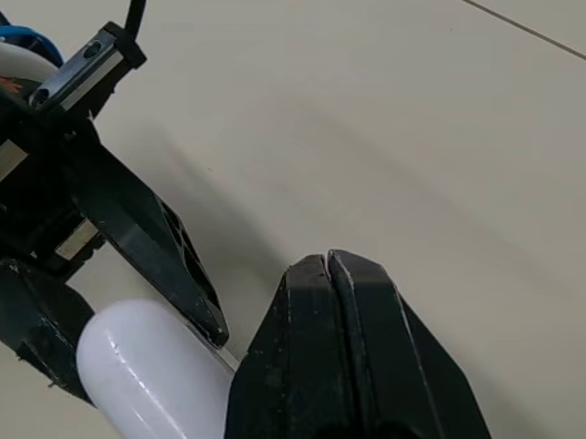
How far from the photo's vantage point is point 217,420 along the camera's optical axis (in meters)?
0.08

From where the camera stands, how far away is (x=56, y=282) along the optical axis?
0.14 m

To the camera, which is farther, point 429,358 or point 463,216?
point 463,216

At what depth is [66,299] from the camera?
12.8 cm

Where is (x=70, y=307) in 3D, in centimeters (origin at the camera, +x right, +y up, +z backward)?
(-5.6, -2.2, -12.5)

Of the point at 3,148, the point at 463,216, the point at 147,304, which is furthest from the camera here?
the point at 463,216

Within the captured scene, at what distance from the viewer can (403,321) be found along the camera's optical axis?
7.1 centimetres

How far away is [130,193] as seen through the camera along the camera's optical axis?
0.14m

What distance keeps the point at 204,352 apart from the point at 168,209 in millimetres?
57

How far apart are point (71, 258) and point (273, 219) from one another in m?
0.11

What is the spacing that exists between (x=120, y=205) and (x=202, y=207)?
0.416 feet

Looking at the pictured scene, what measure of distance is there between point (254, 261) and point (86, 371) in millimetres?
147

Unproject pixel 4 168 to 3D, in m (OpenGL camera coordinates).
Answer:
(-0.081, 0.014, -0.139)

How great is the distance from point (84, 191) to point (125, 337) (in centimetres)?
6.3

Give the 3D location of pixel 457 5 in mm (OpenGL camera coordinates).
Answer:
(99, 129, -305)

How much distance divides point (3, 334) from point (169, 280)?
1.66 inches

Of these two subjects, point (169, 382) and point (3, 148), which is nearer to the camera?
point (169, 382)

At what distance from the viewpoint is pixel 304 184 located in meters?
0.26

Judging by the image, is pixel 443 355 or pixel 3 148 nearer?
pixel 443 355

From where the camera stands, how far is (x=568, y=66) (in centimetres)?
26.0

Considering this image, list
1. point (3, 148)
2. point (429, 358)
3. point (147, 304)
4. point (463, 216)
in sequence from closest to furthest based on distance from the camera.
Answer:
point (429, 358), point (147, 304), point (3, 148), point (463, 216)

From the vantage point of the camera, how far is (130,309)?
98 mm

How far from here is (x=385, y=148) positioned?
0.847 ft
